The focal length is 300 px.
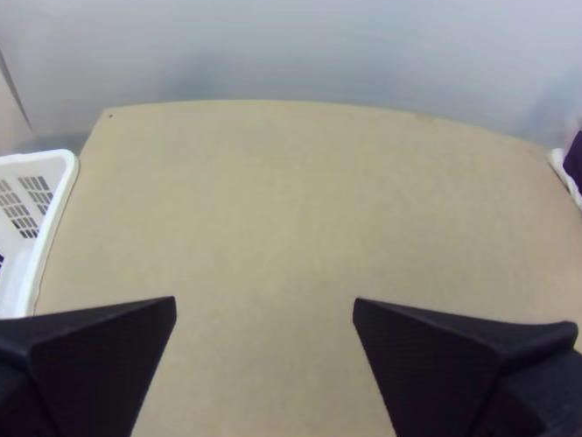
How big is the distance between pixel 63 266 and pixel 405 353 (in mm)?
376

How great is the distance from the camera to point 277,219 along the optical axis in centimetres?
35.5

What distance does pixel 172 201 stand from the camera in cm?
35.5

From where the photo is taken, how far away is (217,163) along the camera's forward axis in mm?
397

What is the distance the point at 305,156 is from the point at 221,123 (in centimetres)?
14.3

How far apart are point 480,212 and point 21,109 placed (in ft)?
3.51

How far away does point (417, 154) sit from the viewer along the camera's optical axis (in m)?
0.45

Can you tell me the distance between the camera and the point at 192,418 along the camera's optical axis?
0.732 feet

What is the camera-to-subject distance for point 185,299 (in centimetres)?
28.9

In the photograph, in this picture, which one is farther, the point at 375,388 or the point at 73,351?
the point at 375,388

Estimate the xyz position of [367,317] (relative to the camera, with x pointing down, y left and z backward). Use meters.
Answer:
(0.033, -0.026, -0.096)

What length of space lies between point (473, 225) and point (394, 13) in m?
0.41

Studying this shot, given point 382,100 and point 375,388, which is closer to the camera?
point 375,388

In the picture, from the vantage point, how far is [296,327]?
0.938 ft

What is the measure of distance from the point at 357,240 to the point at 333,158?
0.13 m

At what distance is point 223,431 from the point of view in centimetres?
22.1

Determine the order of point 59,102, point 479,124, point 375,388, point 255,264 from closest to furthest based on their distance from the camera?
point 375,388, point 255,264, point 59,102, point 479,124

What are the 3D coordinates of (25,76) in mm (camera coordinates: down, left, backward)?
(-365, 639, -463)

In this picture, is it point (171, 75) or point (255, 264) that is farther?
point (171, 75)

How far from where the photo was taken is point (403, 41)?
506 mm

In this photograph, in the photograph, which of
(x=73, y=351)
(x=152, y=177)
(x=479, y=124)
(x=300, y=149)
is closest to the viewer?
(x=73, y=351)

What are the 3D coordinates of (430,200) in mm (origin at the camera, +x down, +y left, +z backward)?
(-27, -199, -398)

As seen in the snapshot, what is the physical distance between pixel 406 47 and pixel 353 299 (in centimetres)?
51.3
